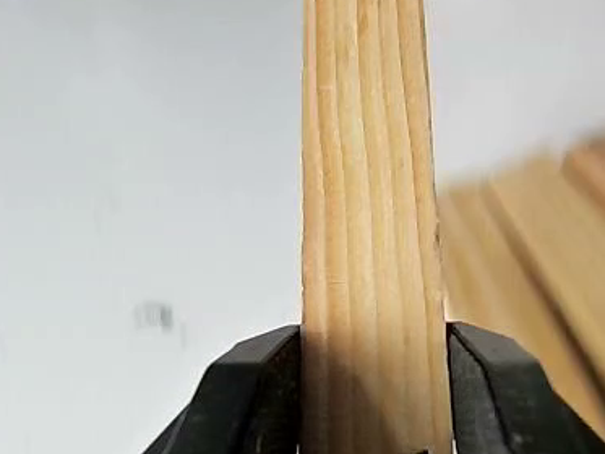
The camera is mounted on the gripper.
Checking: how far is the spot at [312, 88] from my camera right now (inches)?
4.6 inches, roughly.
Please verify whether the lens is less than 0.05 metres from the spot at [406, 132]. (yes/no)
No.
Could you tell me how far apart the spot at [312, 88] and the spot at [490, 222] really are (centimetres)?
Somewhere around 9.5 centimetres.
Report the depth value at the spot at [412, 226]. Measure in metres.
The depth is 0.099 metres.
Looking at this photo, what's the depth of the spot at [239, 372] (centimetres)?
The spot at [239, 372] sits about 7.3 centimetres away.
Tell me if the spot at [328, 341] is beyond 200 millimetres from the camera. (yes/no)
No.
